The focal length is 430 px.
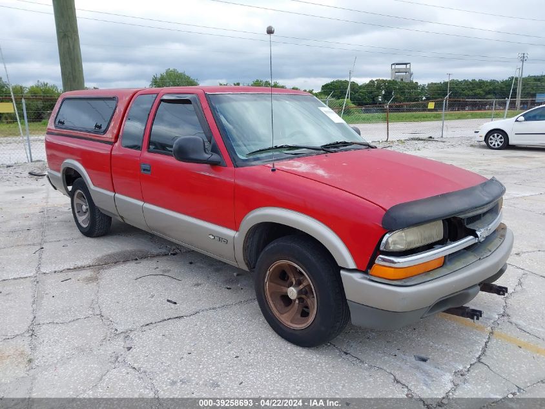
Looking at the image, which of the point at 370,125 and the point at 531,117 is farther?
the point at 370,125

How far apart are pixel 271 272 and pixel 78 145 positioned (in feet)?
11.1

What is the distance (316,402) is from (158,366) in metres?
1.07

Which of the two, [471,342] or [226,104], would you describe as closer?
[471,342]

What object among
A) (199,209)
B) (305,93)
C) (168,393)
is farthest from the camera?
(305,93)

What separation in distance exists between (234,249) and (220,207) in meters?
0.36

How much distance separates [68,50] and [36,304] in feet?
21.5

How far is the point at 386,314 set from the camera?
99.8 inches

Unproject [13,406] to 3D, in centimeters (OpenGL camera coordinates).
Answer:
(-149, -116, -249)

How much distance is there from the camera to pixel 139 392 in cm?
260

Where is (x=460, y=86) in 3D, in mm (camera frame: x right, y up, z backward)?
(15422, 9681, -35363)

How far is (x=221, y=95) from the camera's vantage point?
382 cm

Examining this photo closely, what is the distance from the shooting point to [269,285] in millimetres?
3168

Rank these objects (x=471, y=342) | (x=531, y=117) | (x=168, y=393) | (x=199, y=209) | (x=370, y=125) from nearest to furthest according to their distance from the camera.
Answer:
(x=168, y=393) < (x=471, y=342) < (x=199, y=209) < (x=531, y=117) < (x=370, y=125)

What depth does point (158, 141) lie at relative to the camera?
162 inches

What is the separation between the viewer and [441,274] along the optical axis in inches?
103

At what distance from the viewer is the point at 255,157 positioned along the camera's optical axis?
11.2 feet

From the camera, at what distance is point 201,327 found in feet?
11.0

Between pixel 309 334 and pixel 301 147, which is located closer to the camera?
pixel 309 334

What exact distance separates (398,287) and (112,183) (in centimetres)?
345

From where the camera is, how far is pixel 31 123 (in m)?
16.7

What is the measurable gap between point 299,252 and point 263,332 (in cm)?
83

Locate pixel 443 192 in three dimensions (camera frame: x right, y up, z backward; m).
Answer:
(1.12, 0.08, -2.83)
